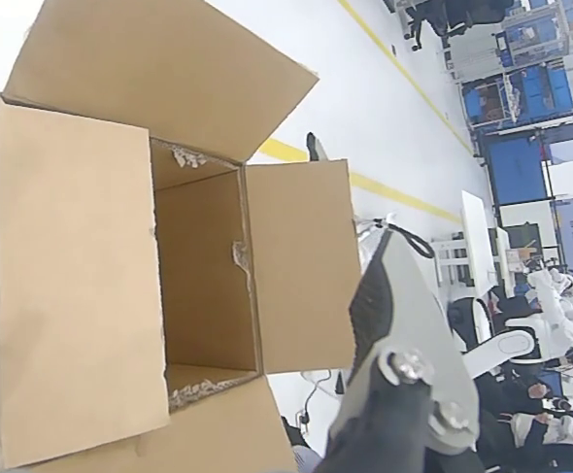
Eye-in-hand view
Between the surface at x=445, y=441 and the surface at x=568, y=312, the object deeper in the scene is the surface at x=568, y=312.
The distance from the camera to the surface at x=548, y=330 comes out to 3.17 metres.
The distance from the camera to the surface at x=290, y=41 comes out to 2.83 metres.
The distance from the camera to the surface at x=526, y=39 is 7.44 metres.
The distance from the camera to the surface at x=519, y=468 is 3.86 metres.
